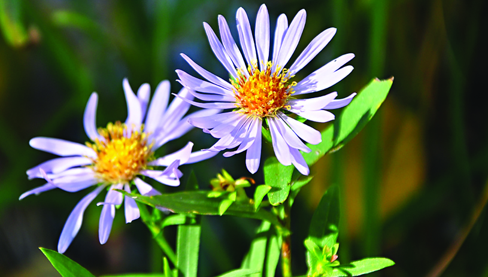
Prompt: Check whether the distance from the camera to the small green leaflet at (351, 119) exceeds 19 centimetres.
Response: no

Prompt: Give me the difference in range between the surface at (5, 6) and the yellow disc floret at (120, 153), the first being farther. (in centimeters) No need to be exact.
Response: approximately 3 centimetres

Prompt: Find the depth of the lance-shaped leaf at (203, 205). (in centimeters) No need to be exact.
Response: approximately 9 centimetres

Prompt: Estimate how far from the lens the surface at (178, 200) is. (in centimeters) No need to be exact.
Response: approximately 8 centimetres

Prompt: For this image, determine the depth of the narrow petal at (75, 221). (in centimeters) No need to be exact.
Response: approximately 10 centimetres

Prompt: How far off is the lance-shaped leaf at (203, 205) from the white petal at (61, 147)? (in centimeters) No need to be exact.
Response: approximately 4 centimetres

Prompt: the depth at the surface at (294, 136)? (in centimeters) No need to be exact.
Response: approximately 9 centimetres

Prompt: Report the point-to-point distance between the small green leaflet at (351, 119) and the narrow petal at (75, 221). (in centimeters) No need to be exact.
Response: approximately 5 centimetres

